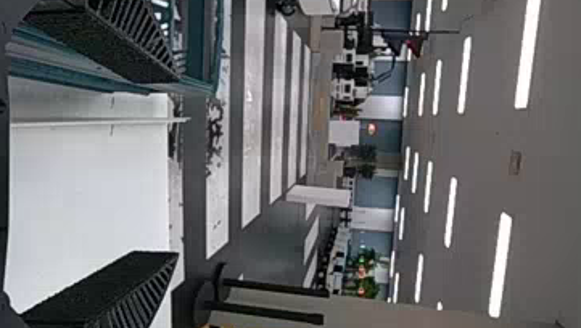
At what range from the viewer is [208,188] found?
2537 mm

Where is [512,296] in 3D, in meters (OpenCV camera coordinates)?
(2.272, 1.361, 3.459)

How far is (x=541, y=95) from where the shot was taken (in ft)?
10.558

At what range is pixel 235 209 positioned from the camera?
3.090 metres

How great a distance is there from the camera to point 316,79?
6.880m

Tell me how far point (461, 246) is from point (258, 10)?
4.535 metres

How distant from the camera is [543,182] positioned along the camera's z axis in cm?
305.4

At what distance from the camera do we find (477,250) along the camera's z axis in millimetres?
4631

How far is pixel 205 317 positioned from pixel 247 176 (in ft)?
4.257

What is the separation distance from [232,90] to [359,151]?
36.839 ft

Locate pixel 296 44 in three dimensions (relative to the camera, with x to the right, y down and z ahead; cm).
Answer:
(9.7, -174.5, 508.2)

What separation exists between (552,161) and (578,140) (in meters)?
0.370

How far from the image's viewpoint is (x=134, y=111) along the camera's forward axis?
21.81 inches

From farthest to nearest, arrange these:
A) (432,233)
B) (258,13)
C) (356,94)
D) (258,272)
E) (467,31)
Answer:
(356,94), (432,233), (467,31), (258,272), (258,13)

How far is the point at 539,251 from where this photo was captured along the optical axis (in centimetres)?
302.2

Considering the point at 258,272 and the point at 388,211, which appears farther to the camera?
the point at 388,211

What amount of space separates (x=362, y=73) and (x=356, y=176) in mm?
5413

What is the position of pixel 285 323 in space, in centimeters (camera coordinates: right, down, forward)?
(-3.5, 121.5, 262.8)

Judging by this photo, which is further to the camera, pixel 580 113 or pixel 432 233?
pixel 432 233

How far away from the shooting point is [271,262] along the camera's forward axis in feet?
14.574

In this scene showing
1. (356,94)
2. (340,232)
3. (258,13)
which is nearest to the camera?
(258,13)

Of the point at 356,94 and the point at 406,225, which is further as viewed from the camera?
the point at 406,225

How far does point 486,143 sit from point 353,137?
4.454m
